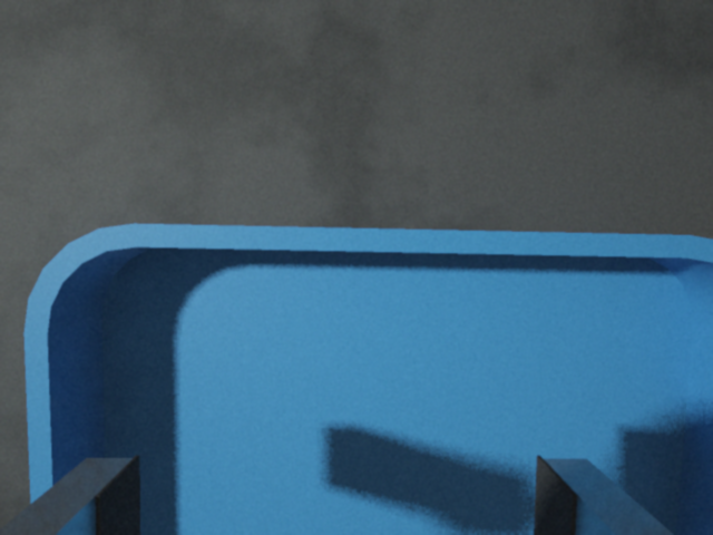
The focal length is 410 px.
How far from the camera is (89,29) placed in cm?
15.1

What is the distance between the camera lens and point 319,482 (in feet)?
0.531

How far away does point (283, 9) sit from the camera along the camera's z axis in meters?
0.152

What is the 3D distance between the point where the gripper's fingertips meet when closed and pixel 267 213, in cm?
10.0

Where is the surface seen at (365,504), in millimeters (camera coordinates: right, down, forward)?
(4, 94, 163)

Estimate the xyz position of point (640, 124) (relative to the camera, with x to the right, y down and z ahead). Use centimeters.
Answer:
(10.8, -5.5, 15.7)

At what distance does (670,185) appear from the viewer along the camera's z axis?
159 millimetres

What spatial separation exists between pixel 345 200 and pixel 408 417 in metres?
0.088

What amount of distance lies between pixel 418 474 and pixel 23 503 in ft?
0.517

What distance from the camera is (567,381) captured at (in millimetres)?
160

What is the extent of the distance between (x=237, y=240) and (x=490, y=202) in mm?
95

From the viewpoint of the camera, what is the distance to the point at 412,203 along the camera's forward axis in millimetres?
158

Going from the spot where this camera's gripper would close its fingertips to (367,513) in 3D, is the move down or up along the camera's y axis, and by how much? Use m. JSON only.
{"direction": "down", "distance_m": 0.037}

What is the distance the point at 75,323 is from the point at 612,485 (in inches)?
6.49

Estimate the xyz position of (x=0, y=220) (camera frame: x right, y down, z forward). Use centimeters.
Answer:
(-13.5, -1.8, 15.6)

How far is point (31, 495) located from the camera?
13.1 cm

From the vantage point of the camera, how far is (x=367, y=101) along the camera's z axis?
155 millimetres

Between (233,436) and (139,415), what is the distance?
37 millimetres

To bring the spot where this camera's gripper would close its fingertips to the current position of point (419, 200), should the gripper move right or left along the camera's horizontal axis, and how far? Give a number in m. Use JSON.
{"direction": "right", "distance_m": 0.028}

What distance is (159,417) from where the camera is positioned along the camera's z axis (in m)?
0.159

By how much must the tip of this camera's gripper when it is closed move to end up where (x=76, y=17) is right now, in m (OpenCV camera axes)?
(-0.099, -0.152, 0.043)
